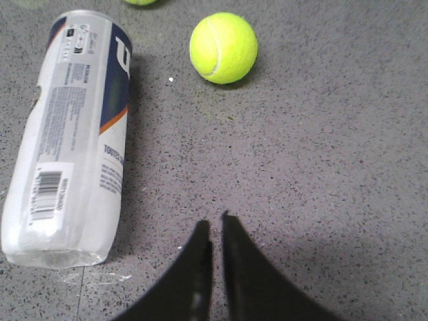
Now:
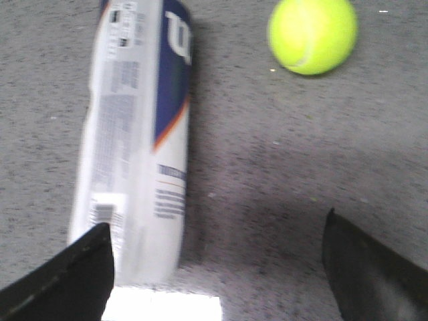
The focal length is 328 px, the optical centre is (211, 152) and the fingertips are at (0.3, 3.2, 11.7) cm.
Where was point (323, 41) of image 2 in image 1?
[229, 48]
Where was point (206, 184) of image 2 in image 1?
[138, 180]
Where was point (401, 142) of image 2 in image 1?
[308, 129]
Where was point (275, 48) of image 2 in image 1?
[194, 62]
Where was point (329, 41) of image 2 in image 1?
[234, 48]
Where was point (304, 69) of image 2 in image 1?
[219, 76]
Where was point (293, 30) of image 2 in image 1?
[205, 42]
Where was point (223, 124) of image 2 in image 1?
[154, 129]
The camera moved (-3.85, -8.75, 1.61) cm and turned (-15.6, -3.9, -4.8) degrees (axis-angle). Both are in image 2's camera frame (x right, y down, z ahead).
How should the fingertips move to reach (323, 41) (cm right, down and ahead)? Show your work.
Match in image 1: (229, 48)
Lens distortion: small
Corrected for the turn = (229, 48) rotated by (15.6, 3.9, 4.8) degrees = (270, -60)
Shift in y = -60 - 41 = -101 px
Pixels from centre = -60 - 152 = -212 px
Depth = (focal length * move down - pixels from centre * move ahead) / shift = (328 * (-8.75) - (-212) * 1.61) / (-101) = (-2870 - (-341.32)) / (-101) = -2528.68 / (-101) = 25.0 cm
Right of the camera = (x - centre x) * depth / focal length = (323 - 211) * 25.0 / 328 = 8.5 cm
Down from the camera = (y - centre y) * depth / focal length = (41 - 152) * 25.0 / 328 = -8.5 cm
Offset = (right, down, depth) - fingertips = (8.5, -8.5, 25.0) - (0.3, 3.2, 11.7) = (8.2, -11.7, 13.3) cm
Would the fingertips close on that exact spot? no
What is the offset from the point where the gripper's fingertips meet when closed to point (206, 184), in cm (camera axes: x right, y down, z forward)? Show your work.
Match in image 1: (138, 180)
Lens distortion: small
Corrected for the turn = (138, 180) rotated by (15.6, 3.9, 4.8) degrees = (162, 85)
Shift in y = 85 - 184 = -99 px
Pixels from centre = 85 - 152 = -67 px
Depth = (focal length * move down - pixels from centre * move ahead) / shift = (328 * (-8.75) - (-67) * 1.61) / (-99) = (-2870 - (-107.87)) / (-99) = -2762.13 / (-99) = 27.9 cm
Right of the camera = (x - centre x) * depth / focal length = (206 - 211) * 27.9 / 328 = -0.4 cm
Down from the camera = (y - centre y) * depth / focal length = (184 - 152) * 27.9 / 328 = 2.7 cm
Offset = (right, down, depth) - fingertips = (-0.4, 2.7, 27.9) - (0.3, 3.2, 11.7) = (-0.7, -0.5, 16.2) cm
Would the fingertips close on that exact spot? no
